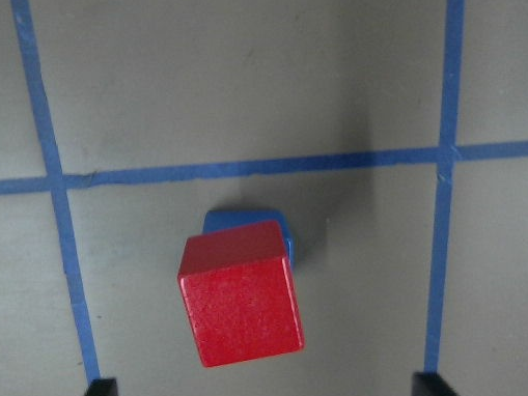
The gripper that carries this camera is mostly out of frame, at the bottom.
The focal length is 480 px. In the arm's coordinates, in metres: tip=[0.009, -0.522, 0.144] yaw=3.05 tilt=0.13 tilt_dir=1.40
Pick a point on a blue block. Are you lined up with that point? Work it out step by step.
Blue block: pixel (218, 220)
Spot straight below the gripper: (254, 310)
Gap right in the image: about -0.017 m
Gap up in the image: about 0.021 m
Image right, in the arm's axes = (cos(yaw), sin(yaw)) = (cos(3.05), sin(3.05)) = (-0.996, 0.091)
Image up, in the arm's axes = (-sin(yaw), cos(yaw)) = (-0.091, -0.996)
Move = gap right * image right + gap up * image up = -0.017 * (-0.996, 0.091) + 0.021 * (-0.091, -0.996) = (0.015, -0.022) m
Target = tip + move = (0.009, -0.522) + (0.015, -0.022) = (0.024, -0.544) m
Distance to move = sqrt(0.015^2 + (-0.022)^2) = 0.027 m
Lined up (within 0.02 m)? 0.027 >= 0.02, so no
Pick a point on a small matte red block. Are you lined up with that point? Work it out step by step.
Small matte red block: pixel (234, 275)
Spot straight below the gripper: (254, 310)
Gap right in the image: about -0.008 m
Gap up in the image: about 0.017 m
Image right, in the arm's axes = (cos(yaw), sin(yaw)) = (cos(3.05), sin(3.05)) = (-0.996, 0.091)
Image up, in the arm's axes = (-sin(yaw), cos(yaw)) = (-0.091, -0.996)
Move = gap right * image right + gap up * image up = -0.008 * (-0.996, 0.091) + 0.017 * (-0.091, -0.996) = (0.006, -0.018) m
Target = tip + move = (0.009, -0.522) + (0.006, -0.018) = (0.015, -0.540) m
Distance to move = sqrt(0.006^2 + (-0.018)^2) = 0.019 m
Lined up (within 0.02 m)? 0.019 < 0.02, so yes
